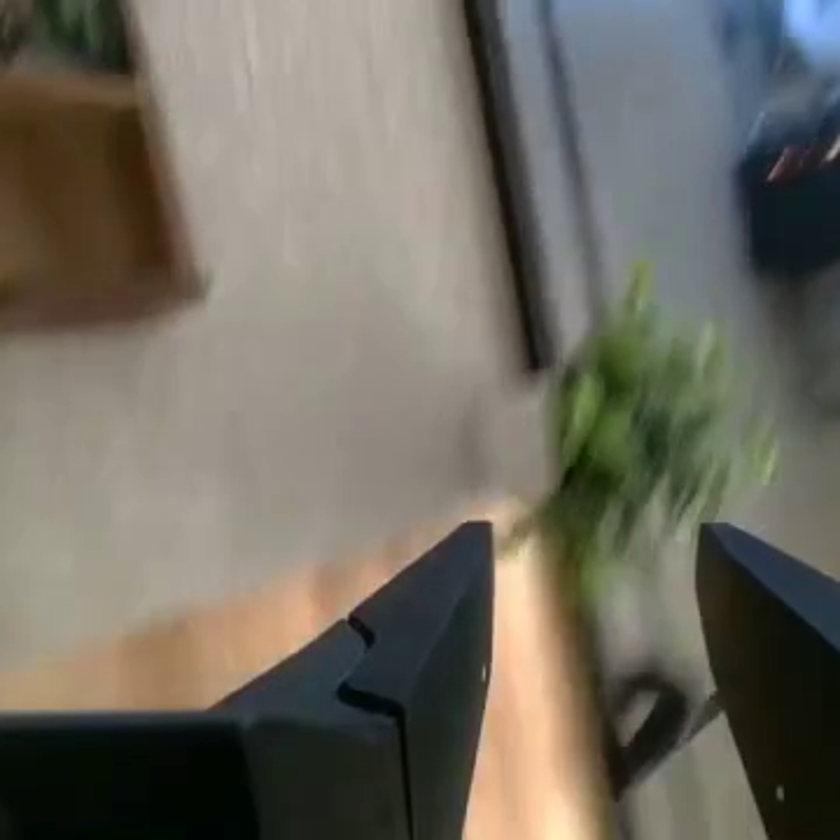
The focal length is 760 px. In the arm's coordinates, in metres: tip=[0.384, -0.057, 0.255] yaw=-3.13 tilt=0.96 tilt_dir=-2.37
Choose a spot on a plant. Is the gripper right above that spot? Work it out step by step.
Plant: pixel (645, 444)
Where the gripper would land: (62, 586)
Error right in the picture ~ 0.221 m
Error up in the picture ~ 0.073 m
Picture right, in the arm's axes = (cos(yaw), sin(yaw)) = (cos(-3.13), sin(-3.13)) = (-1.000, -0.012)
Picture up, in the arm's axes = (-sin(yaw), cos(yaw)) = (0.012, -1.000)
Move = error right * picture right + error up * picture up = 0.221 * (-1.000, -0.012) + 0.073 * (0.012, -1.000) = (-0.220, -0.076) m
Target = tip + move = (0.384, -0.057) + (-0.220, -0.076) = (0.164, -0.133) m
Distance to move = sqrt((-0.220)**2 + (-0.076)**2) = 0.233 m
Lined up (within 0.02 m)? 0.233 >= 0.02, so no
